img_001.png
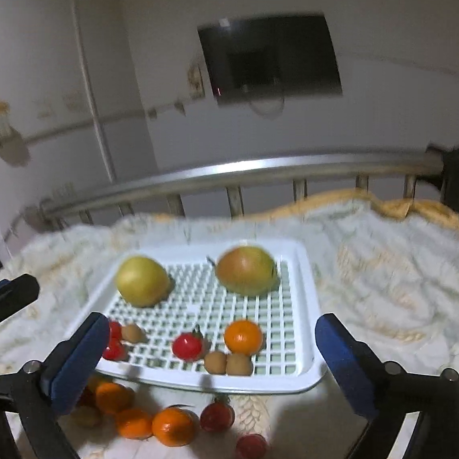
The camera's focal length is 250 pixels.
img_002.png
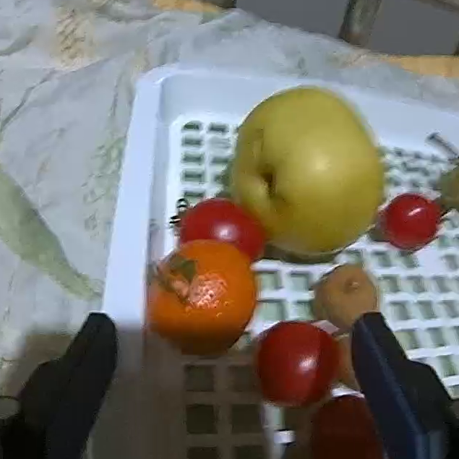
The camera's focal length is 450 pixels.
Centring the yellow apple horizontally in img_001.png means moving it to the right.
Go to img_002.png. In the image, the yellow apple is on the right.
